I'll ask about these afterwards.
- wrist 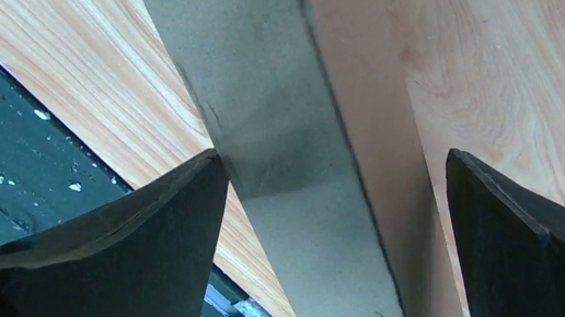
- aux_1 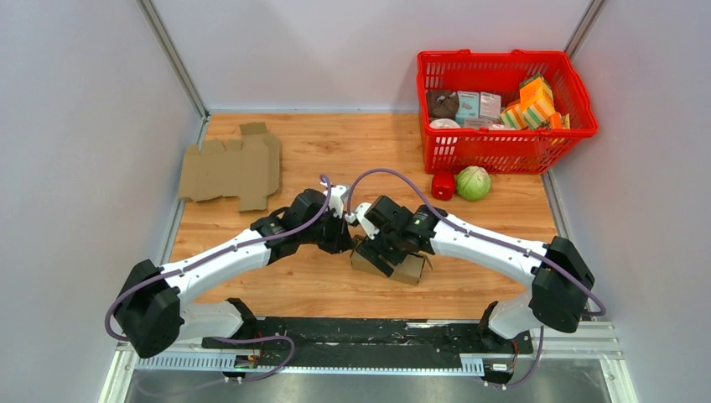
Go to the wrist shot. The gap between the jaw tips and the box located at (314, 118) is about 0.036 m.
